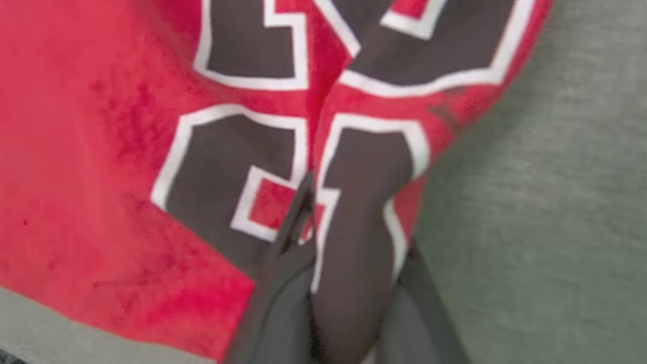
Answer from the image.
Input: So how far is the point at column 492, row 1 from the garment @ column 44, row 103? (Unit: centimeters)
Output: approximately 12.3 cm
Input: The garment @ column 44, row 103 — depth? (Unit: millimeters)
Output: approximately 135 mm
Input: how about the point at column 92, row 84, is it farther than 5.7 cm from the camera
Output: yes
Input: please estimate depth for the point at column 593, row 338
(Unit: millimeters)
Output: approximately 115 mm
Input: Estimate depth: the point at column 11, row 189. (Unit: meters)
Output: approximately 0.154 m
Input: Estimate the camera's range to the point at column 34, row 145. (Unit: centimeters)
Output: approximately 14.3 cm
